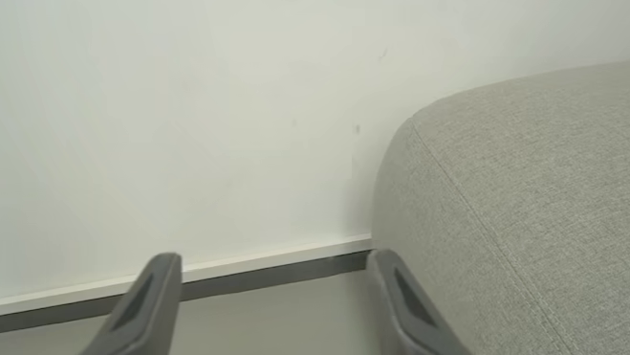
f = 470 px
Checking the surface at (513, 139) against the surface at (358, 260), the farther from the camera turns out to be the surface at (358, 260).
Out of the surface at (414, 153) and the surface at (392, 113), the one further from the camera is the surface at (392, 113).
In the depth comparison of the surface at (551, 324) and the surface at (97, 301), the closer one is the surface at (551, 324).
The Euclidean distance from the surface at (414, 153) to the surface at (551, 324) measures 24.0 cm.
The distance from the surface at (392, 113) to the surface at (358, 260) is 24.2 cm.
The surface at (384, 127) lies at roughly 66.2 cm from the camera.
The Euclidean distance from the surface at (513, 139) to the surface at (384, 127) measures 26.5 cm.
